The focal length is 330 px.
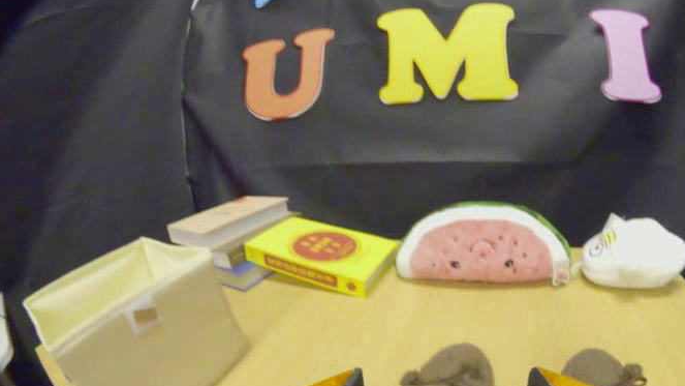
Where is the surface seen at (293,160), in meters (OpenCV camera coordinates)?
(-0.153, -0.112, 1.016)

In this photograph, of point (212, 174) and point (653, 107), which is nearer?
point (653, 107)

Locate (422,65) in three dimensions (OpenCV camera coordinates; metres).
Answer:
(0.180, -0.382, 0.793)

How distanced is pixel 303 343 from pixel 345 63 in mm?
804

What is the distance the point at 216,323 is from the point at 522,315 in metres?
0.42

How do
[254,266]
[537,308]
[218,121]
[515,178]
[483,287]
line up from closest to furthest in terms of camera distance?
[537,308] < [483,287] < [254,266] < [515,178] < [218,121]

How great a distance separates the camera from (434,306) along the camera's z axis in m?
0.47

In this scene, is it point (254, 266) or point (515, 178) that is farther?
point (515, 178)

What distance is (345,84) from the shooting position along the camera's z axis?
901mm

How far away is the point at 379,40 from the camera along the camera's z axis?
831 millimetres

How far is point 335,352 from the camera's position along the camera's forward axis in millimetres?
386

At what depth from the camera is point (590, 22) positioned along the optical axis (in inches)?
21.87

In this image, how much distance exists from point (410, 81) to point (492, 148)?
0.29m

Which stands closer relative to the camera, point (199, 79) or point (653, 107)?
point (653, 107)

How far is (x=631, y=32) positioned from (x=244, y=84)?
117.7 centimetres

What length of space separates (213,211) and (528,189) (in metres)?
0.80

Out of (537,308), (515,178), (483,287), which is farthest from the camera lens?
(515,178)

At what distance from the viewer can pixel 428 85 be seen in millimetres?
795

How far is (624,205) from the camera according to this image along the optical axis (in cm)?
61.2

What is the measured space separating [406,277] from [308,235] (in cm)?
23.2

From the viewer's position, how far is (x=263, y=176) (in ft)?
3.53

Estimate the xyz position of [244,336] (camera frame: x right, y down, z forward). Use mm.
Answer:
(-150, 211, 403)

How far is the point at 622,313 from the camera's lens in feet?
1.06
